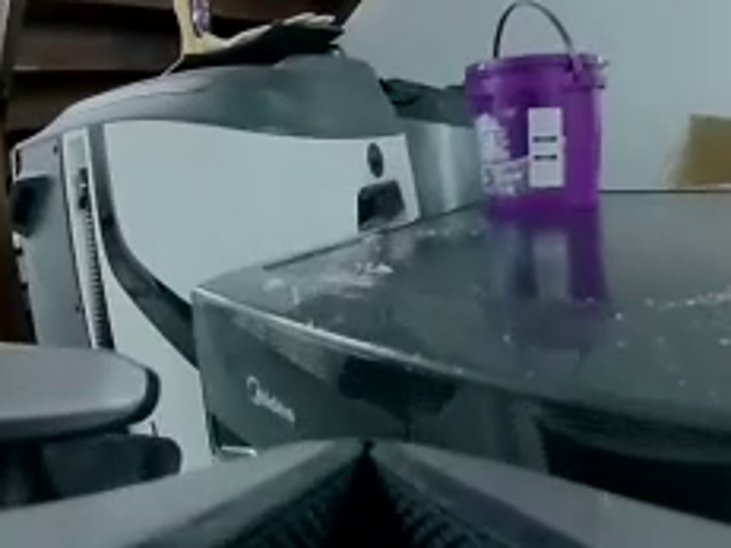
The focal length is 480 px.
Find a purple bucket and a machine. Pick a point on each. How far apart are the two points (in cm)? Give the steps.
Purple bucket: at (536, 106), depth: about 48.0 cm
Machine: at (662, 337), depth: about 16.7 cm
Offset across the image: about 16.8 cm
Depth offset = 48.0 - 16.7 = 31.3 cm
Total distance = sqrt(offset across the image^2 + depth offset^2) = sqrt(16.8^2 + 31.3^2) = 35.5 cm
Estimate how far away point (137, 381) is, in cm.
15.7
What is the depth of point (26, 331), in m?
1.303
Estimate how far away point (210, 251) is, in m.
0.561
